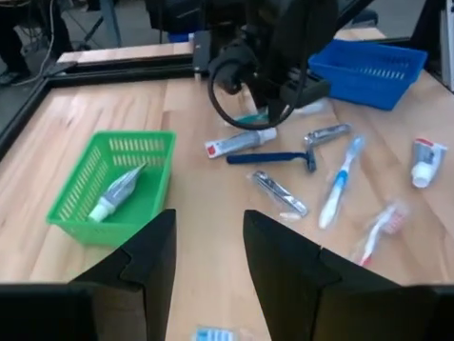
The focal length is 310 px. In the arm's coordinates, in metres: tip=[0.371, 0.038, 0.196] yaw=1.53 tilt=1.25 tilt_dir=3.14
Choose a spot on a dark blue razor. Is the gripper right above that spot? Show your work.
Dark blue razor: at (275, 156)
Going straight down, the gripper lands: below the picture
Offset right in the picture ≈ 0.093 m
Offset up in the picture ≈ 0.260 m
Picture right, in the arm's axes = (cos(yaw), sin(yaw)) = (cos(1.53), sin(1.53)) = (0.041, 0.999)
Picture up, in the arm's axes = (-sin(yaw), cos(yaw)) = (-0.999, 0.041)
Move = offset right × picture right + offset up × picture up = 0.093 × (0.041, 0.999) + 0.260 × (-0.999, 0.041) = (-0.256, 0.104) m
Goal = tip + move = (0.371, 0.038) + (-0.256, 0.104) = (0.115, 0.142) m
Length of the move = √((-0.256)² + 0.104²) = 0.276 m
Lined up (within 0.02 m)? 0.276 ≥ 0.02, so no
